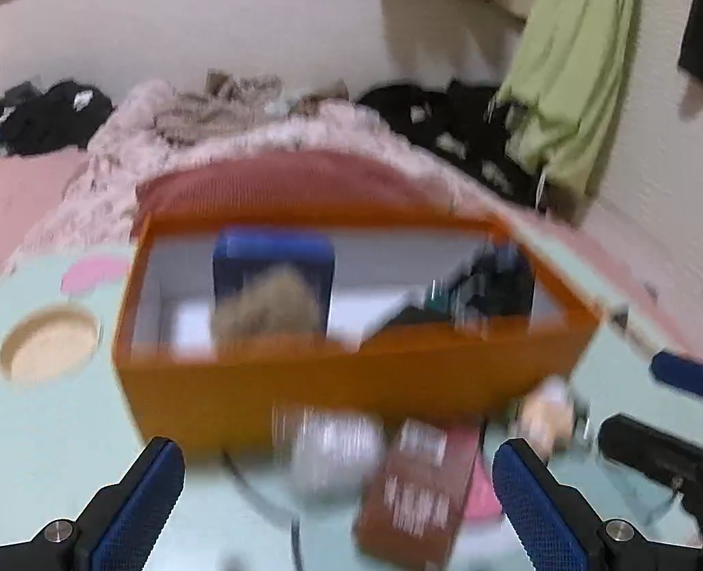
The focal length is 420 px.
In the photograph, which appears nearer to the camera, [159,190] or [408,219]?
[408,219]

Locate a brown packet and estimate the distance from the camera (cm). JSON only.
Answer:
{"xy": [417, 498], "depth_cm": 15.4}

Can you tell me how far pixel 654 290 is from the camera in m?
0.843

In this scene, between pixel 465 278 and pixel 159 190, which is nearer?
pixel 465 278

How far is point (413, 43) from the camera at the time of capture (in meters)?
1.239

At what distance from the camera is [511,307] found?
216mm

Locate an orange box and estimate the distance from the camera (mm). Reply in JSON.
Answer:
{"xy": [325, 381], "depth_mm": 163}

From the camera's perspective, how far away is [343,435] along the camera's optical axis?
6.38 inches

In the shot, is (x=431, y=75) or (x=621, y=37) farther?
(x=431, y=75)

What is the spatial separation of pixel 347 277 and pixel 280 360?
0.145 meters

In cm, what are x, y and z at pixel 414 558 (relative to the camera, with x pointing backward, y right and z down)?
(-13.3, 2.5, 10.3)

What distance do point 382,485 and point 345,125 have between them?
3.371 feet

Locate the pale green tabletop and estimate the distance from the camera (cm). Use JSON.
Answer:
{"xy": [20, 485], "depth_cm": 13.6}

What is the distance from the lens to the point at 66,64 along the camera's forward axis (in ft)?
3.174

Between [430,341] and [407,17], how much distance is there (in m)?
1.378

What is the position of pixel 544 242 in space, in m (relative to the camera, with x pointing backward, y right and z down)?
(-0.451, 0.225, -0.054)

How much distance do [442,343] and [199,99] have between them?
110.4 centimetres

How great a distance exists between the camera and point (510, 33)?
125.3 cm

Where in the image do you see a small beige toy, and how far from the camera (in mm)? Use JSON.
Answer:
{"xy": [549, 408], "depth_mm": 194}

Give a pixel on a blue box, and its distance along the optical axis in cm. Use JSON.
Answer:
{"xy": [266, 261], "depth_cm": 20.8}

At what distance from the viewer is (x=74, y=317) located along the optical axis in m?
0.242

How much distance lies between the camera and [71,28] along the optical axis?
90.9cm

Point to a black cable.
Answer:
[298, 563]
